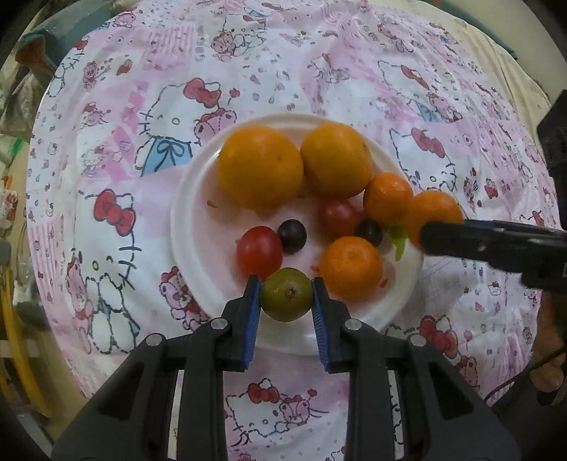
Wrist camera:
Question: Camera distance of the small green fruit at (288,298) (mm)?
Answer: It's roughly 100 mm from the lens.

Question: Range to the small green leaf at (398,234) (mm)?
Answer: It's 168 mm away.

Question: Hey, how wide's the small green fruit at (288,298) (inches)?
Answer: Approximately 1.0 in.

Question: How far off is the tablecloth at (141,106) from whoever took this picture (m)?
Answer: Looks like 0.182 m.

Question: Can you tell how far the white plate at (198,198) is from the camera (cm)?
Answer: It's about 15.5 cm away.

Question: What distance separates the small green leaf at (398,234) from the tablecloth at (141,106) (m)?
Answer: It comes to 0.299 m.

